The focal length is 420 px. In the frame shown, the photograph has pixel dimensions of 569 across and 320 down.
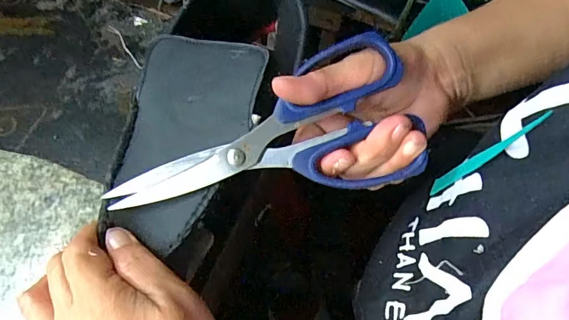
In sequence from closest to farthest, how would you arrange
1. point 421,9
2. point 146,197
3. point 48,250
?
point 146,197 → point 48,250 → point 421,9

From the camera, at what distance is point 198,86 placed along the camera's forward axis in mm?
278

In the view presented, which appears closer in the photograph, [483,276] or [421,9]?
[483,276]

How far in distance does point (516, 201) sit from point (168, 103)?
0.22 m

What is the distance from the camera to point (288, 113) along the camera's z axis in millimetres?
242

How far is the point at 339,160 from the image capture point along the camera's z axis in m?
0.24

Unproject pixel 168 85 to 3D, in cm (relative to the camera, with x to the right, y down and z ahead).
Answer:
(-7.9, -5.1, 28.5)

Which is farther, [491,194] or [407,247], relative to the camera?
[407,247]

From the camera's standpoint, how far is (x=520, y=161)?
0.696 feet

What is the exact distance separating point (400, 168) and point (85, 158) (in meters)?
0.25

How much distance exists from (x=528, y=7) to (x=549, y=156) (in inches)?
5.92

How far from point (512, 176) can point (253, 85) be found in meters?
0.15

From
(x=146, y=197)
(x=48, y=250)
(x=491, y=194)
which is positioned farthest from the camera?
(x=48, y=250)

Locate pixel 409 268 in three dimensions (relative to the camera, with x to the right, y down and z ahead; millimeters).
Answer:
(85, 74, 284)

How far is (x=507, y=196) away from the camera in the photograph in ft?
0.71

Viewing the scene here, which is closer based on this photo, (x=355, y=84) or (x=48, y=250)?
(x=355, y=84)

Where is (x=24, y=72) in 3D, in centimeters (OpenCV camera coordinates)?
(-24.0, -8.1, 38.6)

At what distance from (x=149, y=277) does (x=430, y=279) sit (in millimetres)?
167

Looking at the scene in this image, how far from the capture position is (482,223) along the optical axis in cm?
22.8

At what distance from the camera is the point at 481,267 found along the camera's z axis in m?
0.22

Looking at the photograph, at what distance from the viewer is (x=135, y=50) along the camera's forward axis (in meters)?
0.40

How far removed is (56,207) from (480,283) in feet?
0.91

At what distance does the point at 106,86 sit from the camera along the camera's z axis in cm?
38.0
